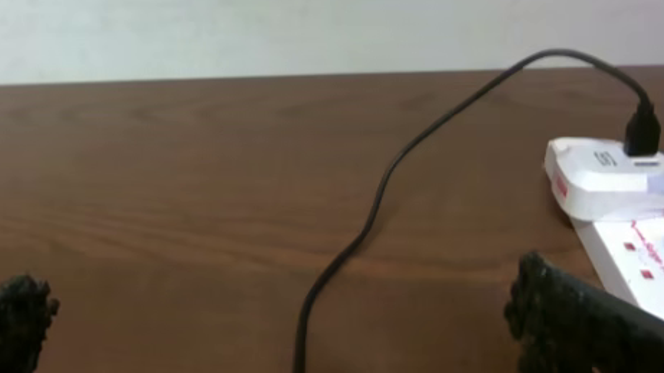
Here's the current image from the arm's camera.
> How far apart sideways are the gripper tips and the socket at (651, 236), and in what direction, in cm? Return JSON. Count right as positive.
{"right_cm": 23.3}
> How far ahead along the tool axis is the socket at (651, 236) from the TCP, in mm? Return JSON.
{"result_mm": 161}
